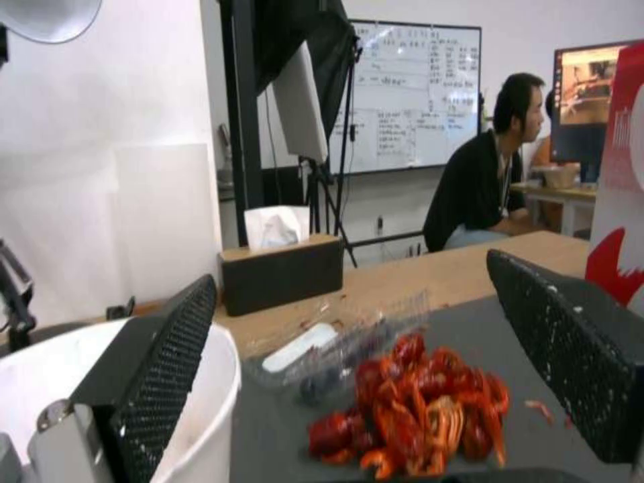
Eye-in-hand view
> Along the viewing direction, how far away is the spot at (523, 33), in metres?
2.910 metres
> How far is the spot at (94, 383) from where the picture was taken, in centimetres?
7.3 centimetres
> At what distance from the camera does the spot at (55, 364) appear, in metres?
0.284 metres
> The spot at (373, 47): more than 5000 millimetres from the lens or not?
No
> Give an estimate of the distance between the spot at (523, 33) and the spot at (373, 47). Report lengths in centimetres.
153.9 centimetres
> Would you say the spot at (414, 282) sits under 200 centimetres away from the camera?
Yes
